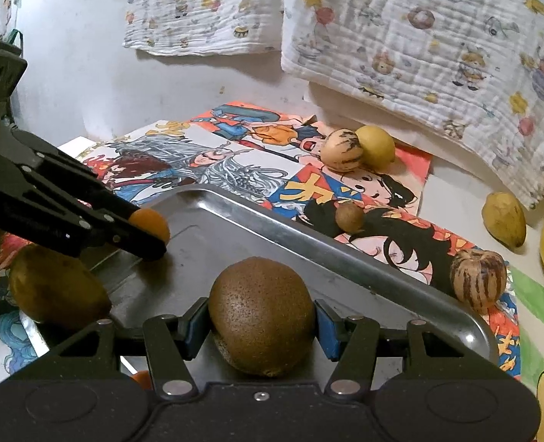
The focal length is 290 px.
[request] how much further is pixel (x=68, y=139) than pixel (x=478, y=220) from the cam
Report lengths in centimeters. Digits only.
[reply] 85.9
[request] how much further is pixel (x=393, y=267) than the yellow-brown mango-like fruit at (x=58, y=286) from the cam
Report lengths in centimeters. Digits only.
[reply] 8.0
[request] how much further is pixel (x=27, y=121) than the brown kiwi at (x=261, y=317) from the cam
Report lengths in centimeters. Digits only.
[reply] 133.5
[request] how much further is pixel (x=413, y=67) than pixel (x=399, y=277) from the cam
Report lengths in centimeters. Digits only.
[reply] 11.4
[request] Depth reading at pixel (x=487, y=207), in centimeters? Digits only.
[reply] 27.3
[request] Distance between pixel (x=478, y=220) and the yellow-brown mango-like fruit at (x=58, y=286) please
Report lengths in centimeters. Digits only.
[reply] 42.4
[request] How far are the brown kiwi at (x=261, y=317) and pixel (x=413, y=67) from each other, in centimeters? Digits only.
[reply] 36.7
